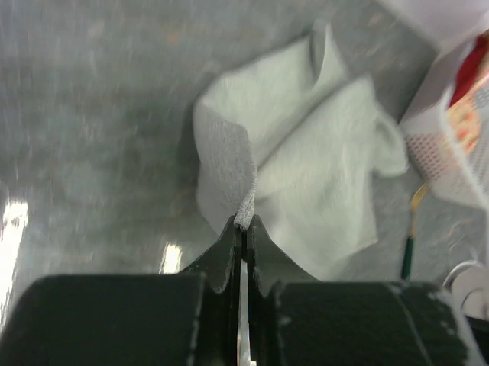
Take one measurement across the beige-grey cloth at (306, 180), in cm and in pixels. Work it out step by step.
Physical size ~ 29.6 cm
Endpoints: (241, 67), (348, 254)
Size in the image = sqrt((348 - 241)**2 + (254 - 67)**2) = 215 px
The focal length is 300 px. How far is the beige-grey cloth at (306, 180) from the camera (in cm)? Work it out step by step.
Depth = focal length * physical size / size in the image = 300 * 29.6 / 215 = 41.3 cm
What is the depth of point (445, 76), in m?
0.518
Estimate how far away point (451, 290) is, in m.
0.598
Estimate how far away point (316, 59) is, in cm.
40.5
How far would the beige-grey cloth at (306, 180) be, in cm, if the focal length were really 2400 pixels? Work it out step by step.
Depth = focal length * physical size / size in the image = 2400 * 29.6 / 215 = 330.4 cm
